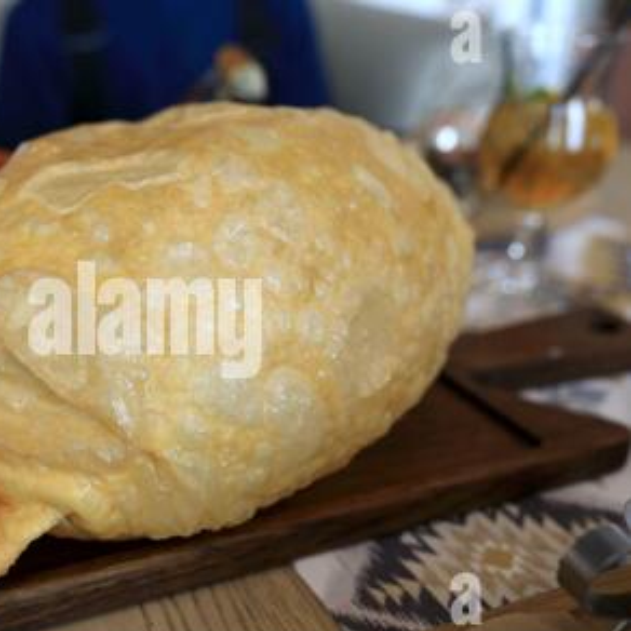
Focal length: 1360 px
real length of the wine glass located at <543, 156> (cm)? Leave out the unit. 19.7
the amber liquid in glass located at <547, 150>, width
In cm, please. Leave out the unit. 9.5
What width must the gripper clear to close on the wine glass located at <543, 156> (cm)? Leave out the unit. 8.5
What's the length of the vector from the large fried pastry located at <160, 411> to the wine glass located at <543, 156> (cm)? Leave out the unit. 41.9
For my depth test, please say which of the large fried pastry and the wine glass located at <543, 156> is the farther object. wine glass
